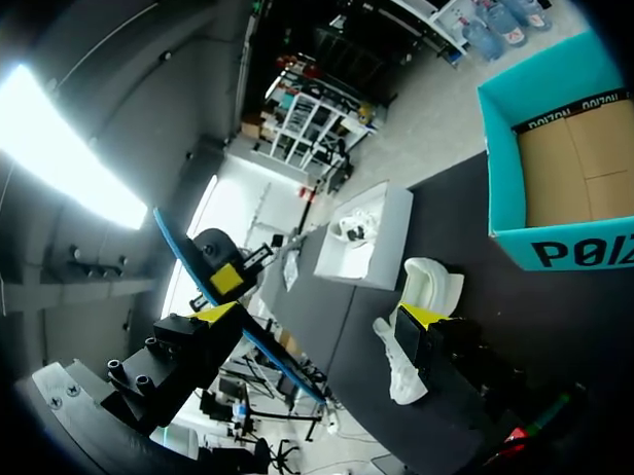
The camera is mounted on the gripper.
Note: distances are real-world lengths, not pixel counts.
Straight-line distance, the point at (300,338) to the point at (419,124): 95.4 in.
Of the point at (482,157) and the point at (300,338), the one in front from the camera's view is the point at (482,157).
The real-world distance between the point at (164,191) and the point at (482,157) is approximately 203.4 in.
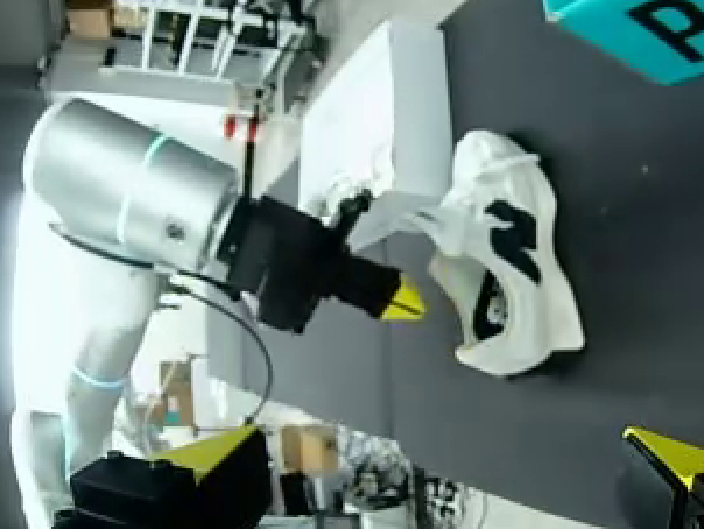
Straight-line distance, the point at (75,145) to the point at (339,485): 97.0 in.
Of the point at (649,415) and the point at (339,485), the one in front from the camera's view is the point at (649,415).
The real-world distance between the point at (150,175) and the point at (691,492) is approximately 15.5 in.
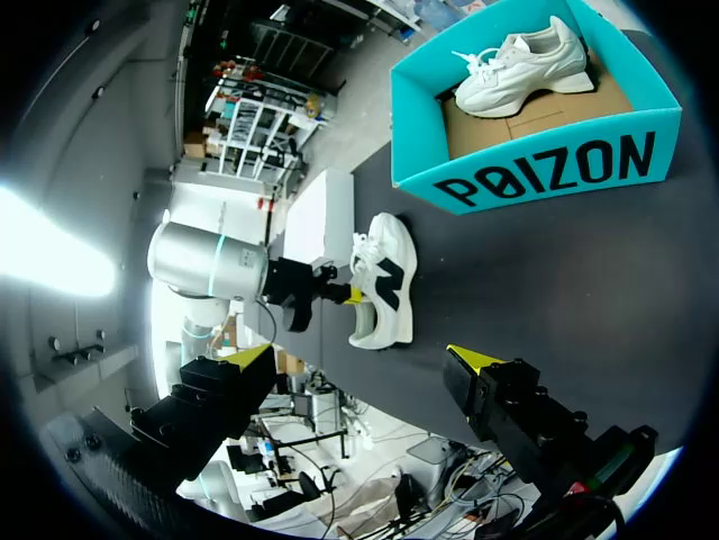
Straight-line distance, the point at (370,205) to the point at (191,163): 213.9 in.
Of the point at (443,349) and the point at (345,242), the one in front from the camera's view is the point at (443,349).
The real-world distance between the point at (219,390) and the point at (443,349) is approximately 16.0 in.
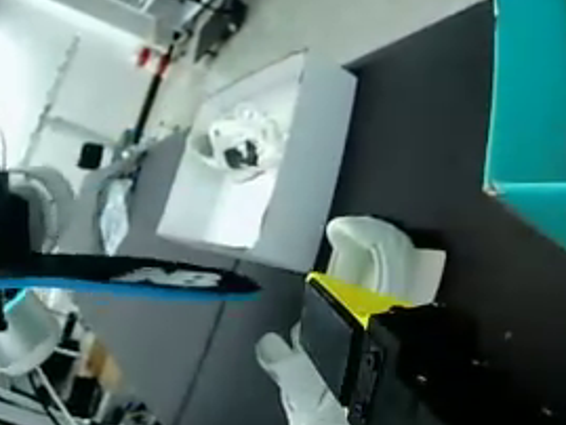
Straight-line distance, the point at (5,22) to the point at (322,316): 213.2 in.
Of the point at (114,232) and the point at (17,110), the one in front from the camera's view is the point at (114,232).
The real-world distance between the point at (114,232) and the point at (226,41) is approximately 106.1 in.
